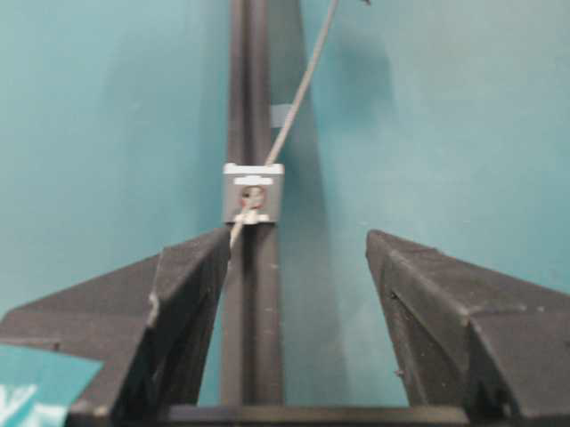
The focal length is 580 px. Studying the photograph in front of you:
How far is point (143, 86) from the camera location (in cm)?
31.7

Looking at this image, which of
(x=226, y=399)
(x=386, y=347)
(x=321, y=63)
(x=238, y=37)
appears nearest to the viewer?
(x=226, y=399)

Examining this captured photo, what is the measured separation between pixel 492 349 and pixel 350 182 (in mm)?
211

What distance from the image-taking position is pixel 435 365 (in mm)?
110

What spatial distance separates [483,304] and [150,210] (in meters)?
0.197

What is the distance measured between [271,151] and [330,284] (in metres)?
0.061

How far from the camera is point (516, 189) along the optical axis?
292 mm

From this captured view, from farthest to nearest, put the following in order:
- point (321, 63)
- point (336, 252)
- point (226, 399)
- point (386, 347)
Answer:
point (321, 63) > point (336, 252) > point (386, 347) > point (226, 399)

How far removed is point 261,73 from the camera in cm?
27.1

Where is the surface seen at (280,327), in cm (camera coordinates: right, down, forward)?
(0.0, 3.4, 18.8)

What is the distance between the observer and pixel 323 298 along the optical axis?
241 millimetres

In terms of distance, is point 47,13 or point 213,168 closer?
point 213,168

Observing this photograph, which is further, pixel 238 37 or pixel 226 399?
pixel 238 37

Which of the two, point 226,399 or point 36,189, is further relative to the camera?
point 36,189

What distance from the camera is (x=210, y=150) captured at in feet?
0.952

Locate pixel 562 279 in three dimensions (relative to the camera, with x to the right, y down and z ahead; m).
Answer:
(0.125, 0.026, 0.257)

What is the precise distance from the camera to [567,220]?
0.280 meters

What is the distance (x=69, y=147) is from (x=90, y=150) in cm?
1.1

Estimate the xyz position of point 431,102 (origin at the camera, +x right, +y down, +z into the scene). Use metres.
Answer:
(0.085, -0.068, 0.330)

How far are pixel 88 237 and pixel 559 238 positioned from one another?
21.5 cm

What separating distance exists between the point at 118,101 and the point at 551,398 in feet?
0.919

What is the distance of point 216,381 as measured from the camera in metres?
0.213

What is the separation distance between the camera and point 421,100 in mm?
331
